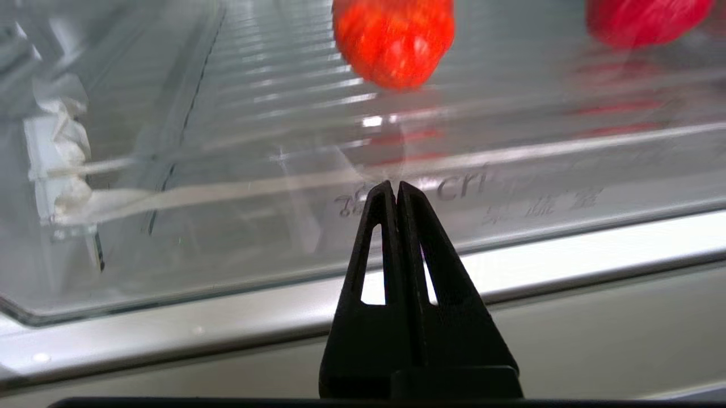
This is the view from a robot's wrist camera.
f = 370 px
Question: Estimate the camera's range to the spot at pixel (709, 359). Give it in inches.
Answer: Around 6.8 in.

